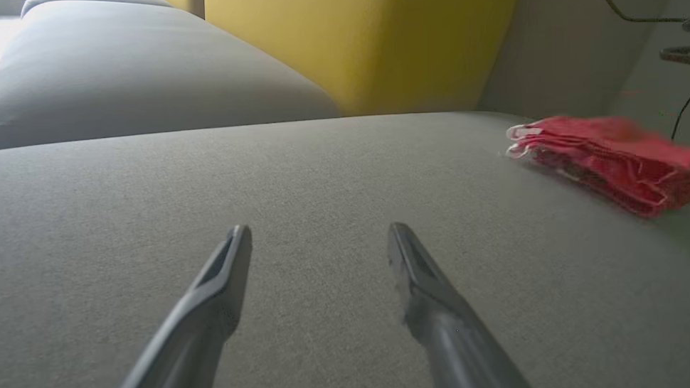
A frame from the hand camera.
**The point at (637, 211) is how far from the camera? Use m. Leave out the unit.**
0.340

**Compare the depth of the point at (637, 6) and the point at (597, 263); which is closer to the camera?**
point at (597, 263)

**Work out whether the point at (513, 283) or the point at (501, 327) is the more distant one.**
point at (513, 283)

**For this image, determine the depth of the point at (1, 80). Use m. Leave out the unit.**
0.459

**the point at (238, 251) further than 0.2 metres from cam**
No

**Tell me how far it is between the point at (637, 6) and the point at (637, 211). Use m. Leave out the unit.**
0.547

**Measure how far the point at (238, 251) and the point at (597, 263) are from each other. Use m. Leave out the unit.**
0.280

